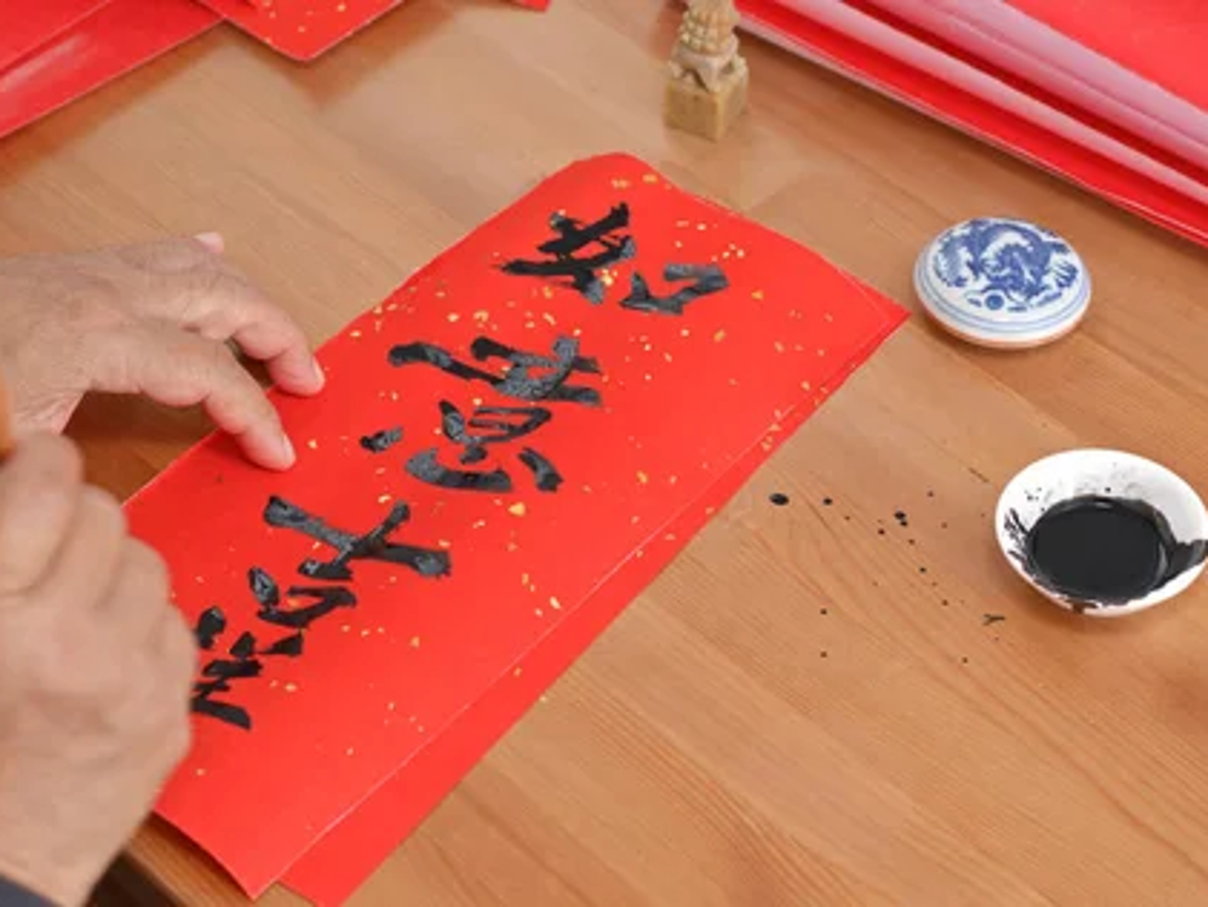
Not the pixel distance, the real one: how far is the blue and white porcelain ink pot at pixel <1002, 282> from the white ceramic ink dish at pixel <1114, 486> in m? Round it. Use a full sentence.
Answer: The Euclidean distance from the blue and white porcelain ink pot at pixel <1002, 282> to the white ceramic ink dish at pixel <1114, 486> measures 0.11 m.
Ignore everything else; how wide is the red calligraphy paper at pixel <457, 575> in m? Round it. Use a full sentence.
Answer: The red calligraphy paper at pixel <457, 575> has a width of 0.16 m.
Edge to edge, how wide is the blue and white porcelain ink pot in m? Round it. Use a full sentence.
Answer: For the blue and white porcelain ink pot, the width is 0.08 m.
